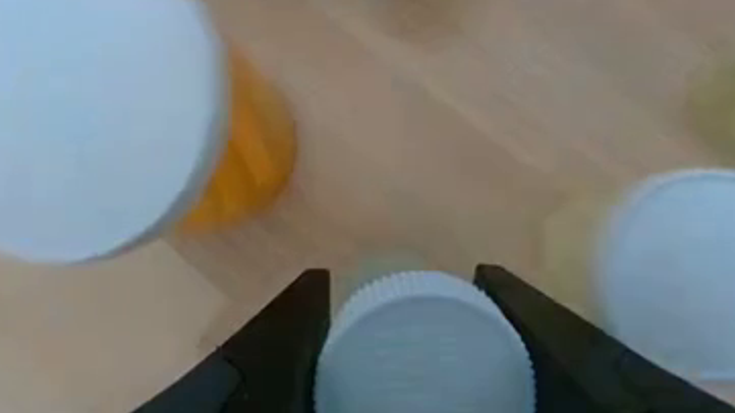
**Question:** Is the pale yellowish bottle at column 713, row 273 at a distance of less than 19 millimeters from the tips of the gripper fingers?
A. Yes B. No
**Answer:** B. No

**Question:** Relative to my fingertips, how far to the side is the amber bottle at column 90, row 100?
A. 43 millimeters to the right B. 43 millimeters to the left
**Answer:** B. 43 millimeters to the left

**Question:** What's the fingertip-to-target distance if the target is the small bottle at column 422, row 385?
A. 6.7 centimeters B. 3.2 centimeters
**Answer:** B. 3.2 centimeters

